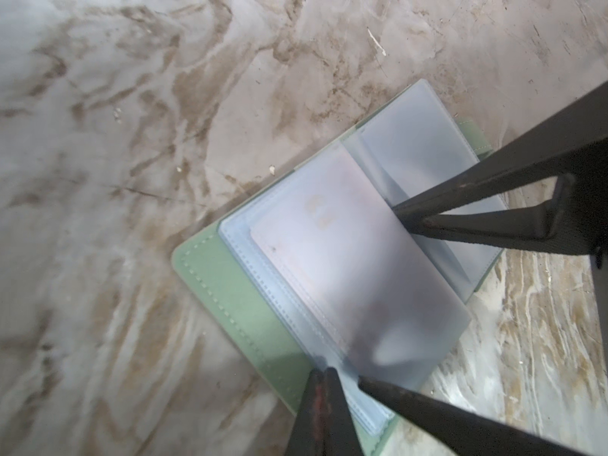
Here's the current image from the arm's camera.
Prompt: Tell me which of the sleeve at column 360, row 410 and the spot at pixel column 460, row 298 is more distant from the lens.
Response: The spot at pixel column 460, row 298

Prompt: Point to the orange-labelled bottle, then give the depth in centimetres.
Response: Orange-labelled bottle not found

